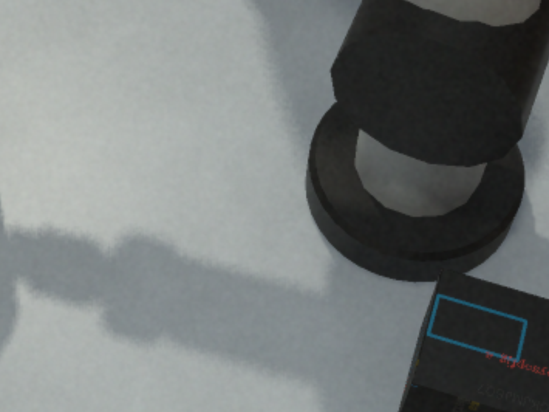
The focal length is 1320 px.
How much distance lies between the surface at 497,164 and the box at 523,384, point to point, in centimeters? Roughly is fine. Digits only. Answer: 17
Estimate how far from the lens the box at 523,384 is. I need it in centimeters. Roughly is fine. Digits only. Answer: 70
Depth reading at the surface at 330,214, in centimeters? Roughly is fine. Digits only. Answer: 80
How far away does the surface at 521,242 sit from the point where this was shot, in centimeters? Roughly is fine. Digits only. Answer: 84
